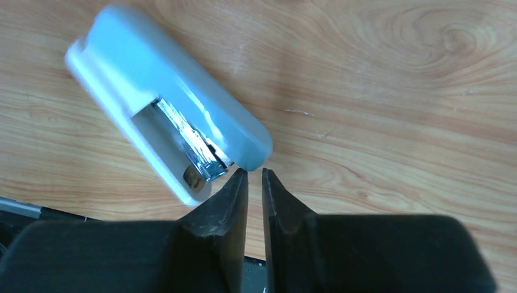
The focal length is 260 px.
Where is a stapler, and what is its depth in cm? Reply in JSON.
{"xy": [191, 128], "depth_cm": 13.7}
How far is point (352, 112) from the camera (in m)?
0.141
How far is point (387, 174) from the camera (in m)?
0.152
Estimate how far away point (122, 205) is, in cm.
19.5
